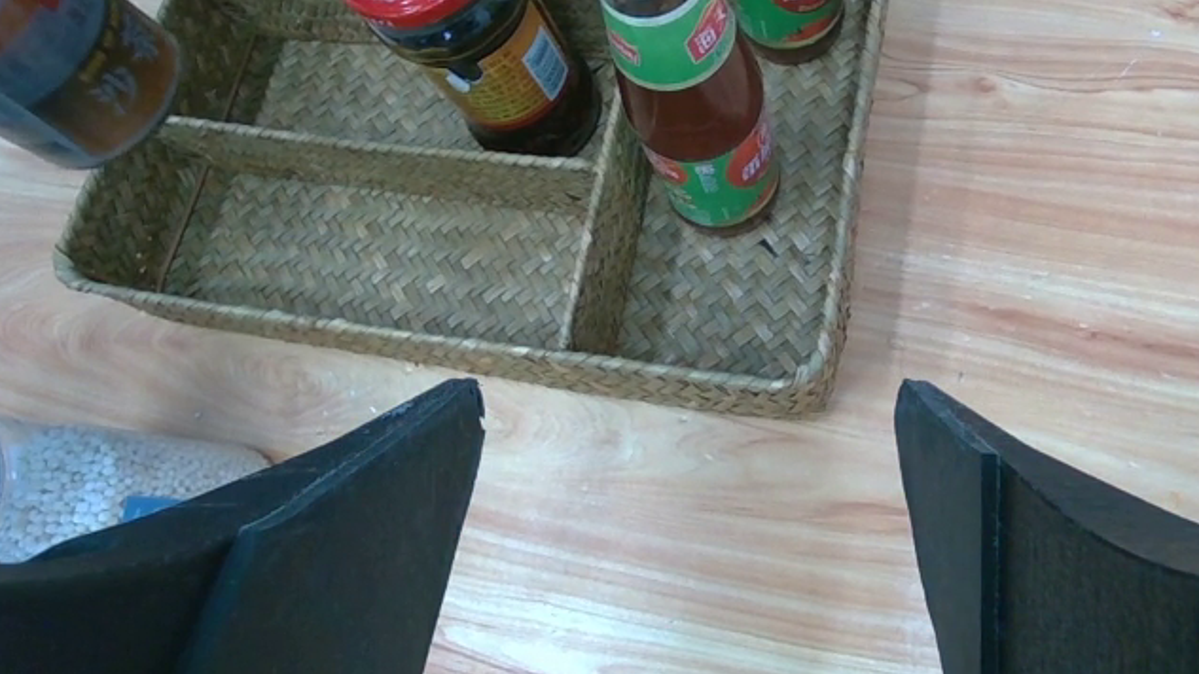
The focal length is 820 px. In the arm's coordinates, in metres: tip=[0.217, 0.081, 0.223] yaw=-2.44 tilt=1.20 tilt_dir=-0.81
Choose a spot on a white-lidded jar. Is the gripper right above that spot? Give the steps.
White-lidded jar: at (31, 483)
Going straight down, the gripper lands at: (779, 494)
Gap right in the picture ≈ -0.233 m
Gap up in the picture ≈ -0.006 m
Picture right, in the arm's axes = (cos(yaw), sin(yaw)) = (cos(-2.44), sin(-2.44)) = (-0.764, -0.645)
Picture up, in the arm's axes = (-sin(yaw), cos(yaw)) = (0.645, -0.764)
Move = gap right × picture right + gap up × picture up = -0.233 × (-0.764, -0.645) + (-0.006) × (0.645, -0.764) = (0.174, 0.155) m
New position = tip + move = (0.217, 0.081) + (0.174, 0.155) = (0.391, 0.236) m
Length of the move = √(0.174² + 0.155²) = 0.233 m
Lined up (within 0.02 m)? 0.233 ≥ 0.02, so no
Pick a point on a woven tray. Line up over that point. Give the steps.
Woven tray: at (315, 220)
Going straight down, the gripper lands at: (779, 494)
Gap right in the picture ≈ -0.238 m
Gap up in the picture ≈ 0.140 m
Picture right, in the arm's axes = (cos(yaw), sin(yaw)) = (cos(-2.44), sin(-2.44)) = (-0.764, -0.645)
Picture up, in the arm's axes = (-sin(yaw), cos(yaw)) = (0.645, -0.764)
Move = gap right × picture right + gap up × picture up = -0.238 × (-0.764, -0.645) + 0.140 × (0.645, -0.764) = (0.272, 0.047) m
New position = tip + move = (0.217, 0.081) + (0.272, 0.047) = (0.489, 0.128) m
Length of the move = √(0.272² + 0.047²) = 0.276 m
Lined up already (within 0.02 m)? 0.276 ≥ 0.02, so no
